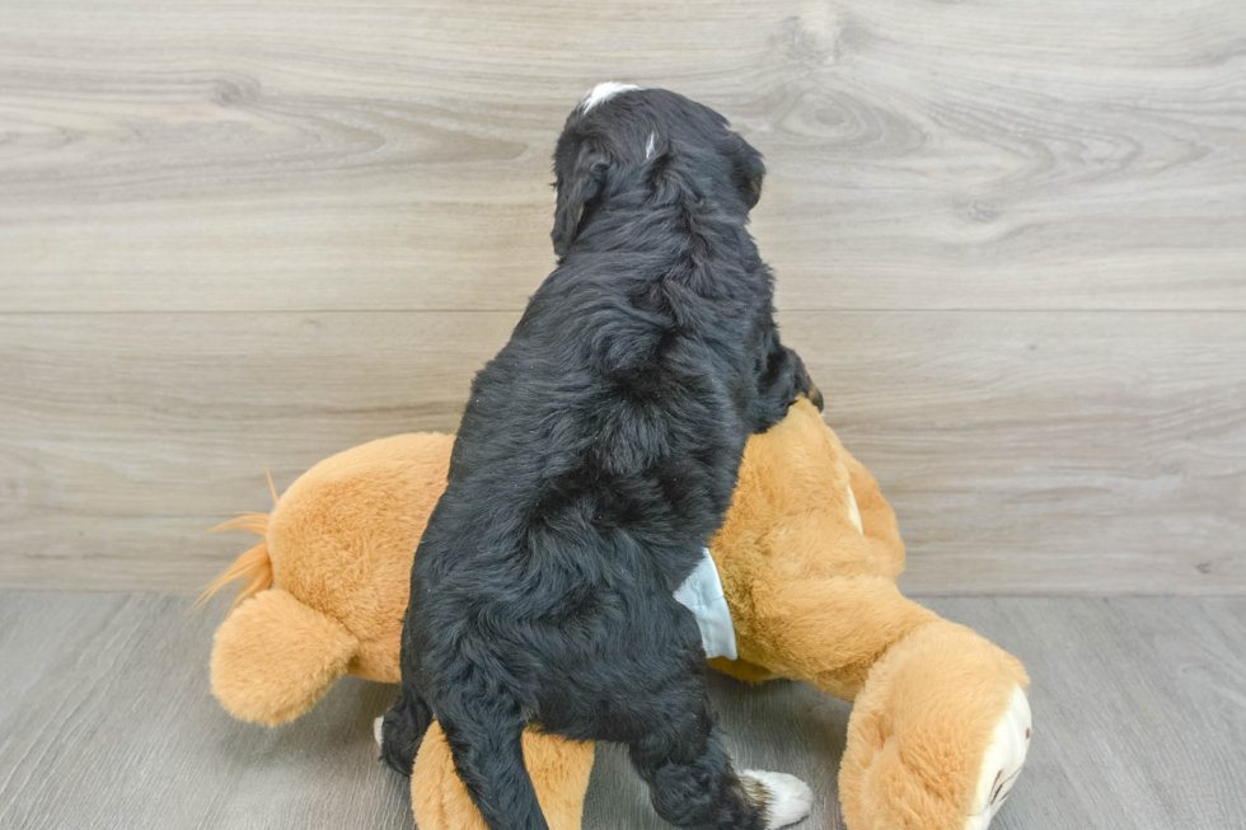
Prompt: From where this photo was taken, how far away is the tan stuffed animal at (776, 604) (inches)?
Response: The depth is 21.4 in.

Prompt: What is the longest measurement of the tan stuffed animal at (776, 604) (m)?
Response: Approximately 0.380 m.

